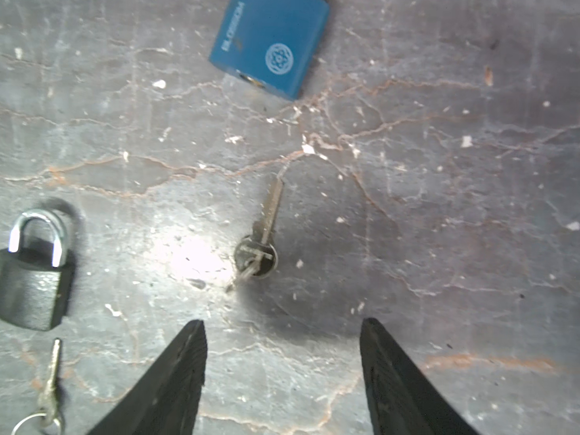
[request] From the camera's view, to sweep the thin key at (48, 399) away from the gripper, do you sweep to the right?
[reply] no
[request] If this image were projected onto a thin translucent screen, which side of the black padlock at (33, 272) would the blue padlock at (276, 16) seem to be on, right or left, to someone standing behind the screen?
[reply] left
[request] If the black padlock at (33, 272) were turned to face toward the blue padlock at (276, 16), which way would it face in the image, right or left?
[reply] right
